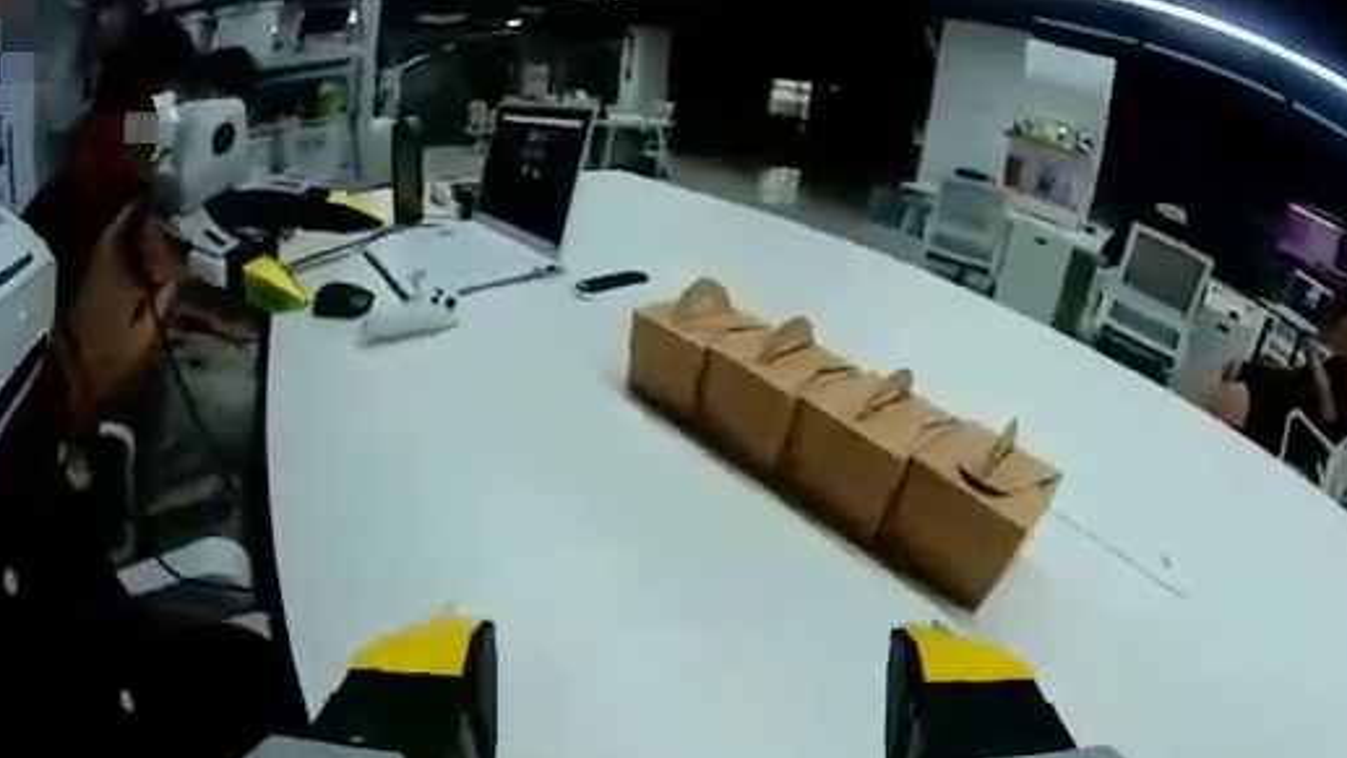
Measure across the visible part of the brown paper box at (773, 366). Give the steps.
Actual size ≈ 12.7 cm
Edge pixels: (717, 441), (807, 322)
Size in the image = √((807 − 717)² + (441 − 322)²) = 149 px
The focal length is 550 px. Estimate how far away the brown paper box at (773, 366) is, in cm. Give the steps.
Depth = focal length × actual size ÷ size in the image = 550 × 12.7 ÷ 149 = 46.9 cm
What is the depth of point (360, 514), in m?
0.347
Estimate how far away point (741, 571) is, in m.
0.354
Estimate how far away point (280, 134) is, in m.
1.583
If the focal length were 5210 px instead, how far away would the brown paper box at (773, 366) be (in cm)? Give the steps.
Depth = focal length × actual size ÷ size in the image = 5210 × 12.7 ÷ 149 = 444.1 cm
